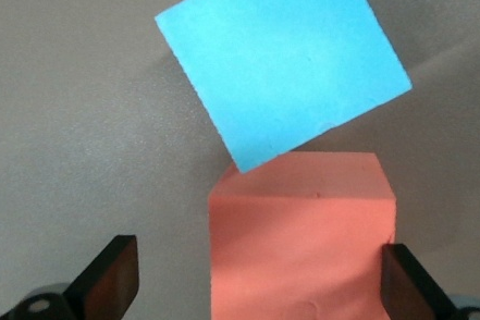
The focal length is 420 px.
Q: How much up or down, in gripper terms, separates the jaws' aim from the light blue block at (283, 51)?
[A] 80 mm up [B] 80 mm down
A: A
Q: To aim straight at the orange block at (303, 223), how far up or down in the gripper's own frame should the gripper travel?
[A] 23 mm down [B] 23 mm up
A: B
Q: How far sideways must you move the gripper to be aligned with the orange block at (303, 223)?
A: 15 mm to the right
